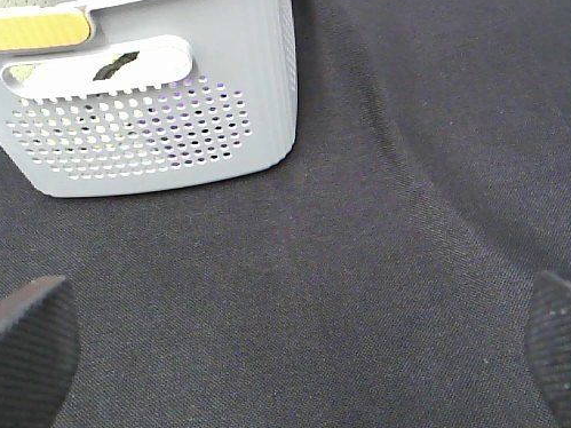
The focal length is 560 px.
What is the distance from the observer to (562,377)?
0.10m

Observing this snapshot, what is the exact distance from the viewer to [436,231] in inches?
15.37

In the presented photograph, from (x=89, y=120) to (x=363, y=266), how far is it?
0.671ft

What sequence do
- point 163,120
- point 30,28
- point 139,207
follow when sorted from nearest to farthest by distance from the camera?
1. point 30,28
2. point 163,120
3. point 139,207

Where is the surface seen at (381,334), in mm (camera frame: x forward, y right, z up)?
(356, 60, -74)

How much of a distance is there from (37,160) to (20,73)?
0.251 ft

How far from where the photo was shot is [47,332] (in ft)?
0.34

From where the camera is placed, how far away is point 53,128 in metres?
0.38

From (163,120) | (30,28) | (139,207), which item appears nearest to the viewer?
(30,28)

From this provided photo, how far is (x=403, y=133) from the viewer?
44.5 centimetres

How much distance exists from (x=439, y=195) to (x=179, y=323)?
0.661 feet

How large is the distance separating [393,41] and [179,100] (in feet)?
0.80

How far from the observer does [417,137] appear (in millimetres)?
441

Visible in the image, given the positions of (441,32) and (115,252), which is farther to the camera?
(441,32)

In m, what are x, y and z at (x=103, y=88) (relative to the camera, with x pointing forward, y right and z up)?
(0.345, -0.111, 0.077)

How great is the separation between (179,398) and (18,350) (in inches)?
10.73

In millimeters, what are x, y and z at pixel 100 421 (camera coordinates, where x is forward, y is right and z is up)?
(352, -109, -122)

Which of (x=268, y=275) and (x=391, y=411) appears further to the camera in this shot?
(x=268, y=275)

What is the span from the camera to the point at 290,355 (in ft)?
1.18

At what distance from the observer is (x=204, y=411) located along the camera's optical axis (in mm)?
346

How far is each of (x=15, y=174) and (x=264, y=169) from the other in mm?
211

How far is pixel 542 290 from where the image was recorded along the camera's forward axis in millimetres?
112
